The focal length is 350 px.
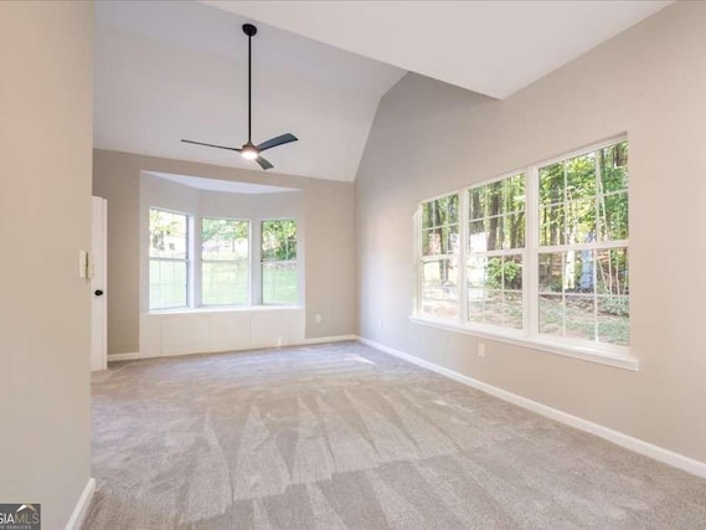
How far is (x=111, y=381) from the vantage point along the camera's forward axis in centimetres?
400

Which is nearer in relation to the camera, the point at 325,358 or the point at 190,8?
the point at 190,8

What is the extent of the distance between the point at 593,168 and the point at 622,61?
73cm

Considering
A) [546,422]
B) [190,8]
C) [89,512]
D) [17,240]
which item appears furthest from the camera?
[190,8]

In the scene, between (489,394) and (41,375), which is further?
(489,394)

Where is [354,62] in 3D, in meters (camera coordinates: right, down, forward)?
(0.02, -2.56, 4.46)

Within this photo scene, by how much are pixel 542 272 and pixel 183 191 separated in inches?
213

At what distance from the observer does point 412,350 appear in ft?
15.5

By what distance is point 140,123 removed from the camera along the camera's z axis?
185 inches

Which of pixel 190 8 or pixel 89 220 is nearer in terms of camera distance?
pixel 89 220

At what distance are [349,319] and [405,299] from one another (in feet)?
5.75

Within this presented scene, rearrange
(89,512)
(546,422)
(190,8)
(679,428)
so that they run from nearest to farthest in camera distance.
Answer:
(89,512) → (679,428) → (546,422) → (190,8)

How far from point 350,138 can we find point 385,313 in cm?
291

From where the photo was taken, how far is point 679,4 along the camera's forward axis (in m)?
2.16

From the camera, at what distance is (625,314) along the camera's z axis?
2.53m

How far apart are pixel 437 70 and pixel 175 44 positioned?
10.2 ft

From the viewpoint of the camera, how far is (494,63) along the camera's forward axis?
279 cm

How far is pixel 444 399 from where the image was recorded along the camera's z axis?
3.36 metres

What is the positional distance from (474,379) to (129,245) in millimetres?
4843

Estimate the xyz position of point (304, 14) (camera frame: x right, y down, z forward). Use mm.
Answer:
(-304, -1587, 2237)

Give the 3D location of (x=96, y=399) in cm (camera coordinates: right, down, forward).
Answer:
(-248, 130, 345)

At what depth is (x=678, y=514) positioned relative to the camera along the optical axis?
1740mm

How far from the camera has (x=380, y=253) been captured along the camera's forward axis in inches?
219
